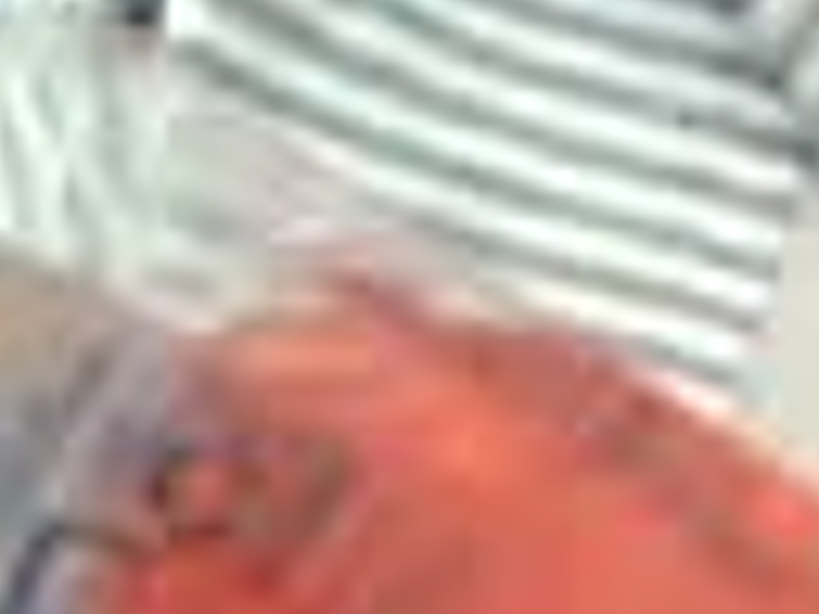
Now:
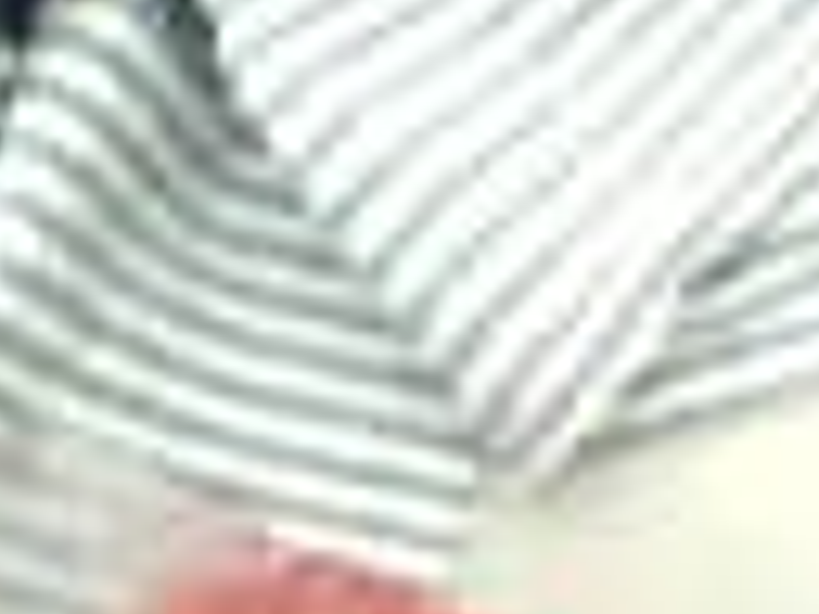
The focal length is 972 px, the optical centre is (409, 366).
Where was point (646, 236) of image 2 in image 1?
out of view
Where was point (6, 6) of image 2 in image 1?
out of view
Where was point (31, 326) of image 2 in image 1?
out of view
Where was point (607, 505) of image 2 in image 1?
out of view
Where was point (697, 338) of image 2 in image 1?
out of view
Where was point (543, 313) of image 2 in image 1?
out of view
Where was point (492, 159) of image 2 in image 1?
out of view
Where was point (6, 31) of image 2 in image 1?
out of view
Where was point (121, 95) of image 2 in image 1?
out of view
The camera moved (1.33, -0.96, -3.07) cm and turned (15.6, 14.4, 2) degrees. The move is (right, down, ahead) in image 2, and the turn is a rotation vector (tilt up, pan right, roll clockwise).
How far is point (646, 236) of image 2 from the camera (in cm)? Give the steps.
Same point in image 1: out of view, so can't triangulate
Depth by eye ≈ 17.7 cm
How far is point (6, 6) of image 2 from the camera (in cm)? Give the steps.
Same point in image 1: out of view, so can't triangulate
Depth by eye ≈ 19.2 cm
